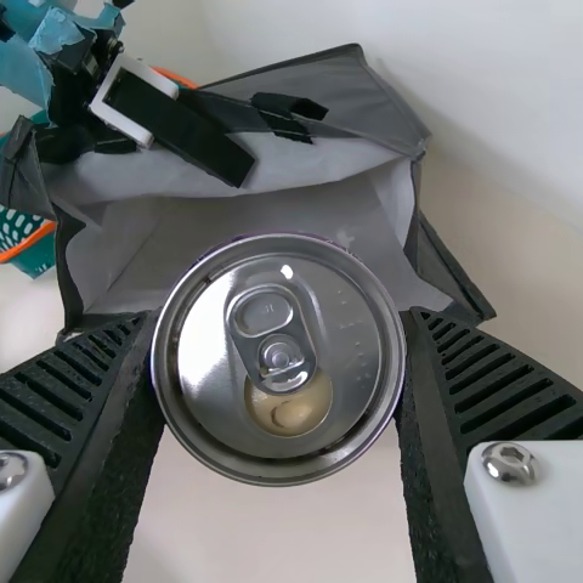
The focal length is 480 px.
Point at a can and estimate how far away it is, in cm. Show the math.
Location: (279, 345)
Edges: (151, 359), (405, 359)
Span in pixels = 405 - 151 = 254 px
Actual span: about 5.4 cm
Distance from the camera = focal length * actual span / span in pixels = 480 * 5.4 / 254 = 10.2 cm
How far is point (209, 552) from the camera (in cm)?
39.3
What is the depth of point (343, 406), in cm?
10.2
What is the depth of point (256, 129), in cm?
30.9
